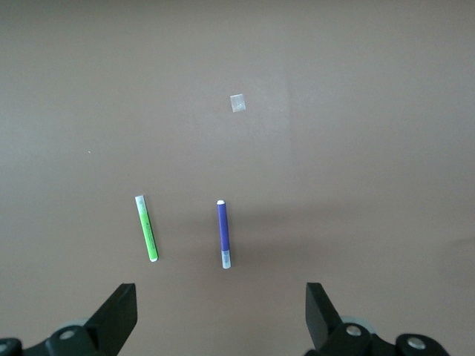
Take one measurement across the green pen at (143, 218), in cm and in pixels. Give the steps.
True size ≈ 13.1 cm
Opposite edges: (138, 196), (154, 260)
Size in pixels = √((154 - 138)² + (260 - 196)²) = 66 px
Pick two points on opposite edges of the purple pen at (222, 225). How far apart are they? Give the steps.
True size ≈ 13.5 cm
Opposite edges: (220, 200), (227, 268)
Size in pixels = √((227 - 220)² + (268 - 200)²) = 68 px
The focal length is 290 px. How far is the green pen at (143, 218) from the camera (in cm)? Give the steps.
Distance = focal length · true size / size in pixels = 290 · 13.1 / 66 = 57.6 cm
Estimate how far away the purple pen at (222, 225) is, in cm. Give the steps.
Distance = focal length · true size / size in pixels = 290 · 13.5 / 68 = 57.6 cm
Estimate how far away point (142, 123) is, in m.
0.54
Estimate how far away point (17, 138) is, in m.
0.56
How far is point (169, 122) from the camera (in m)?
0.54
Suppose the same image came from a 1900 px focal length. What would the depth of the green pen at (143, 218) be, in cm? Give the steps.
Distance = focal length · true size / size in pixels = 1900 · 13.1 / 66 = 377.1 cm
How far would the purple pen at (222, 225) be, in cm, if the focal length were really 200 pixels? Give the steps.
Distance = focal length · true size / size in pixels = 200 · 13.5 / 68 = 39.7 cm
